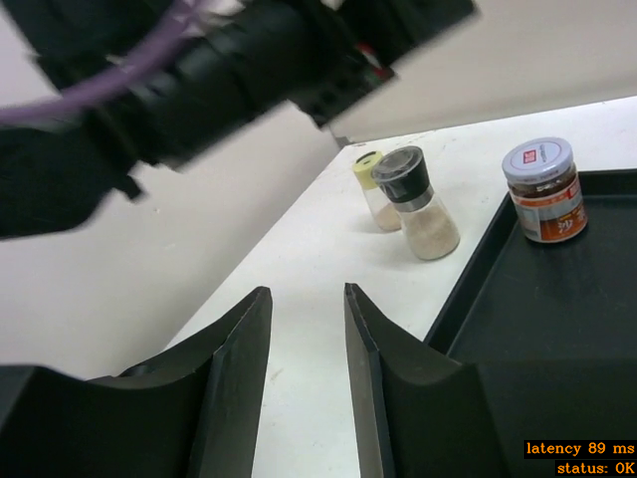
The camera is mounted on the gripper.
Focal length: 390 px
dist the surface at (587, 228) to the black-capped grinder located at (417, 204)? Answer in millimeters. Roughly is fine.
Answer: About 175mm
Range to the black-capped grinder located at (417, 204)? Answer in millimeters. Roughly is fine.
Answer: About 443mm
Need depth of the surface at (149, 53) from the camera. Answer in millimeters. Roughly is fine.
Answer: About 191mm
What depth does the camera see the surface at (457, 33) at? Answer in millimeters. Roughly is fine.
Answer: About 620mm
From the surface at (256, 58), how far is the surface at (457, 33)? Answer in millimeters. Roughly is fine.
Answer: About 537mm
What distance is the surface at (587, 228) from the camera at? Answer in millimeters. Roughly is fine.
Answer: About 401mm
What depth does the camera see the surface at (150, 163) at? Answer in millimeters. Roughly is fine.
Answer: About 214mm
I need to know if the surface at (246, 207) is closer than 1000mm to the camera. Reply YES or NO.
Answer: YES
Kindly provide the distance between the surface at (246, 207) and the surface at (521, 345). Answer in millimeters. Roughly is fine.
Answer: About 625mm
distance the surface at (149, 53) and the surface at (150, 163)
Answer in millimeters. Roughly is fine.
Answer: About 56mm
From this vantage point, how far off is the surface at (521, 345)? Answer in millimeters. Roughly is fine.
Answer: About 347mm
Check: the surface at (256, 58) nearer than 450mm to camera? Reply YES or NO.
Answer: YES
